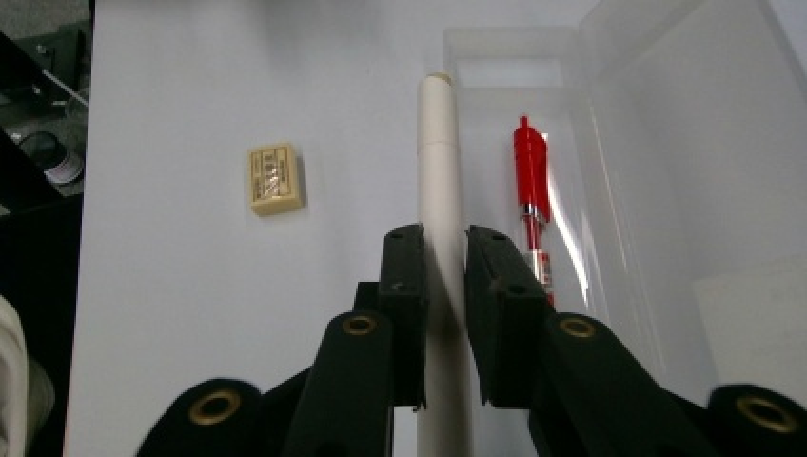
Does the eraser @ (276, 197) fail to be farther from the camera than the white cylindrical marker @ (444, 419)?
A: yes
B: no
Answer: B
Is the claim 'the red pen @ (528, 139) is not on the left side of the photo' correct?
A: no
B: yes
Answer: B
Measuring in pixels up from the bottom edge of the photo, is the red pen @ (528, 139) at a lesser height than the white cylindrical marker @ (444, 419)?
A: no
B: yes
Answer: A
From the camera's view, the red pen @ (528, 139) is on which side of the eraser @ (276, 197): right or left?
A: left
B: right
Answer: B
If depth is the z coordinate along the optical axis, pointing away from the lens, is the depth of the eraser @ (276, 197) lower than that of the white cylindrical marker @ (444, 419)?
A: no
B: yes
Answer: A
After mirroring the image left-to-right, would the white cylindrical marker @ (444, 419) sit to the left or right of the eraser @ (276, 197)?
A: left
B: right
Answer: A
